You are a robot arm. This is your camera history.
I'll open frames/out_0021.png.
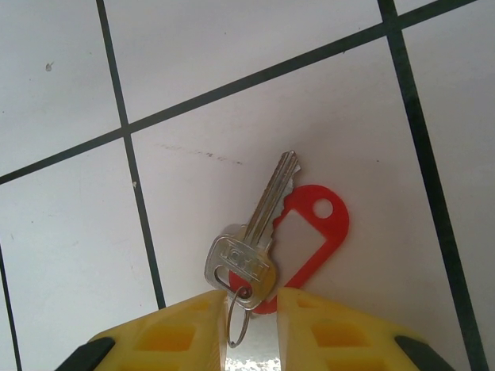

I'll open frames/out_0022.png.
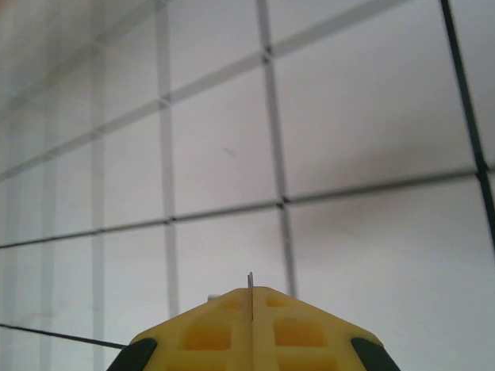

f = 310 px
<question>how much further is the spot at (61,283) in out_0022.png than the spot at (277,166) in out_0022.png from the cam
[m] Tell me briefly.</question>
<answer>Approximately 0.126 metres.</answer>
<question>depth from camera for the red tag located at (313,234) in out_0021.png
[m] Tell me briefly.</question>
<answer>It's roughly 0.097 metres from the lens.</answer>
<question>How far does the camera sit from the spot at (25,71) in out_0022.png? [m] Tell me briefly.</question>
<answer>Roughly 0.428 metres from the viewpoint.</answer>
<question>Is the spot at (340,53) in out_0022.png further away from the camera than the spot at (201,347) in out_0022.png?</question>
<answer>Yes</answer>
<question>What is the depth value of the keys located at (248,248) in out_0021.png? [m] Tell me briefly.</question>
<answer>It's roughly 0.103 metres from the lens.</answer>
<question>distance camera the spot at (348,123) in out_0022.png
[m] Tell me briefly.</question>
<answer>It's roughly 0.174 metres from the lens.</answer>
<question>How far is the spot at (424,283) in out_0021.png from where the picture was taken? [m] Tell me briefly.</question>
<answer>Depth: 0.086 metres.</answer>
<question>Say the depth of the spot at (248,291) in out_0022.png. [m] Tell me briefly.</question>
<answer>Its depth is about 0.086 metres.</answer>
